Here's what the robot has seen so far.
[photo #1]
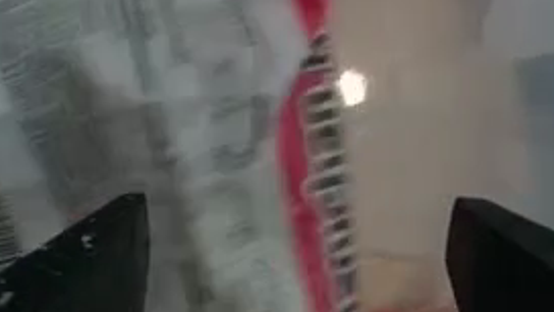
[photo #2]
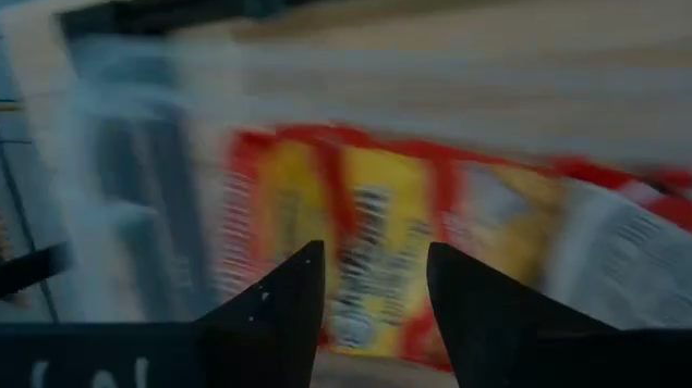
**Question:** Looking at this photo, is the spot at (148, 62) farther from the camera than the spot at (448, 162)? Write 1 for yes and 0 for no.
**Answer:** 1

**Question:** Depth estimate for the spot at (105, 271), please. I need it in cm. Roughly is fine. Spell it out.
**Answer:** thirty-four centimetres

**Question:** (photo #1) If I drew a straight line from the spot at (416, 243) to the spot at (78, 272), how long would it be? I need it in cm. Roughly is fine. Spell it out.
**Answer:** thirty-four centimetres

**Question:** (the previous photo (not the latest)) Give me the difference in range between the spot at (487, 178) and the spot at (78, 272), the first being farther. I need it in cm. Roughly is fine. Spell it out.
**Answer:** forty-five centimetres

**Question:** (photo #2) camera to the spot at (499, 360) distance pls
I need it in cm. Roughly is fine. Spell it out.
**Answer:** six centimetres

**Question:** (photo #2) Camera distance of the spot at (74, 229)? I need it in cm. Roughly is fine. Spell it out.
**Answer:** thirty-four centimetres

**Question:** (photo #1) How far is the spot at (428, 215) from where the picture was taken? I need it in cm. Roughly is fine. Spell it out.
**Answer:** forty-two centimetres

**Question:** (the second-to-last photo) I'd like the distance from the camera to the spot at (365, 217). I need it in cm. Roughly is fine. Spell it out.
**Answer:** thirty-four centimetres

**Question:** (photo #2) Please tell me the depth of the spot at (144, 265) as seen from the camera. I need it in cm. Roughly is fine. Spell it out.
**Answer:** thirty-two centimetres

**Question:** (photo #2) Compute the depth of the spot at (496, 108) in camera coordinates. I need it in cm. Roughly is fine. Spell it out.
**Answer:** nineteen centimetres

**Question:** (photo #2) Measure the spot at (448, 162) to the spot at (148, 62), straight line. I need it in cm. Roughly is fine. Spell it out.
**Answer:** twenty-two centimetres

